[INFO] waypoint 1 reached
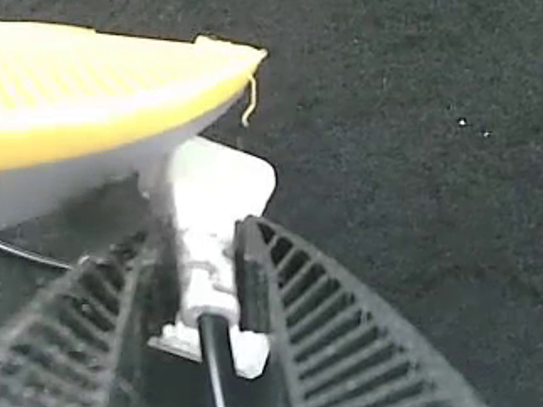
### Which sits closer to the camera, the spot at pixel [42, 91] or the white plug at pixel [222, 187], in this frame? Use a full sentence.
Of the two, the spot at pixel [42, 91] and the white plug at pixel [222, 187], the one nearest the camera is the spot at pixel [42, 91].

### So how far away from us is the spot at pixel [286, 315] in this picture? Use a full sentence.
From the lens, the spot at pixel [286, 315] is about 0.106 metres away.

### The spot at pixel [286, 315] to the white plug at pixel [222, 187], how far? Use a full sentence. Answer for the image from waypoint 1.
The distance from the spot at pixel [286, 315] to the white plug at pixel [222, 187] is 0.038 metres.

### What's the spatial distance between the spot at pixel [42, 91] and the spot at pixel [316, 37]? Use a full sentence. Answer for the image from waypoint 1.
distance from the spot at pixel [42, 91] to the spot at pixel [316, 37] is roughly 0.168 metres

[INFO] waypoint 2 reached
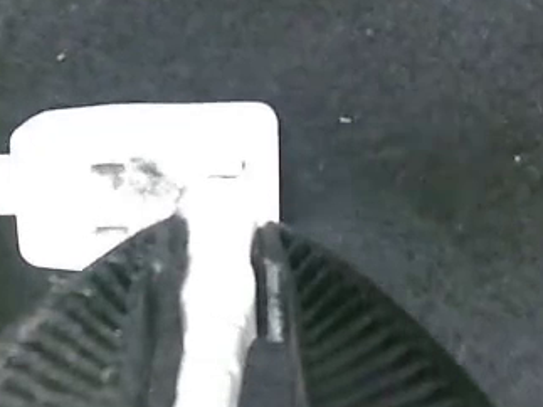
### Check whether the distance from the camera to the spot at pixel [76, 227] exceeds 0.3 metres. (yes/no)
no

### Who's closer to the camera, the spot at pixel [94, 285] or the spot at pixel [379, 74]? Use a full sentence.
Between the spot at pixel [379, 74] and the spot at pixel [94, 285], the nearer to the camera turns out to be the spot at pixel [94, 285].

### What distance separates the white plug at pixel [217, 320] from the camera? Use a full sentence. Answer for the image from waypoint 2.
The white plug at pixel [217, 320] appears at a camera distance of 0.126 metres.

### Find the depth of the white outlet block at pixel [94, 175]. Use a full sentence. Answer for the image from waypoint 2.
Measured from the camera, the white outlet block at pixel [94, 175] is 0.142 metres away.

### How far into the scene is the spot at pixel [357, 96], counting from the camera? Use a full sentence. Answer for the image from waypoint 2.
In camera coordinates, the spot at pixel [357, 96] has a depth of 0.138 metres.

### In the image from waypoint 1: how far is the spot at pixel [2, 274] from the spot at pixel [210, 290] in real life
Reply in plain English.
Straight-line distance, the spot at pixel [210, 290] to the spot at pixel [2, 274]: 0.127 metres.

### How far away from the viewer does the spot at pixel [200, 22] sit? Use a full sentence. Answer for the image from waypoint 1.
Measured from the camera, the spot at pixel [200, 22] is 0.258 metres away.

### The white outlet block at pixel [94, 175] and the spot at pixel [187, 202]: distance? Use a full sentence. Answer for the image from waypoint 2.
Between the white outlet block at pixel [94, 175] and the spot at pixel [187, 202], the distance is 0.019 metres.

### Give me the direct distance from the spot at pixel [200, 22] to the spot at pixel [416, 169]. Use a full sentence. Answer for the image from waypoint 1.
The spot at pixel [200, 22] and the spot at pixel [416, 169] sit about 0.088 metres from each other.

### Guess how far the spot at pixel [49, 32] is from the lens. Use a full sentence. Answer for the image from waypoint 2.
The scene depth at the spot at pixel [49, 32] is 0.136 metres.

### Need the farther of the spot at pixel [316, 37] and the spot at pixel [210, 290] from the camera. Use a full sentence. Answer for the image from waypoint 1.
Of the spot at pixel [316, 37] and the spot at pixel [210, 290], the camera is farther from the spot at pixel [316, 37].

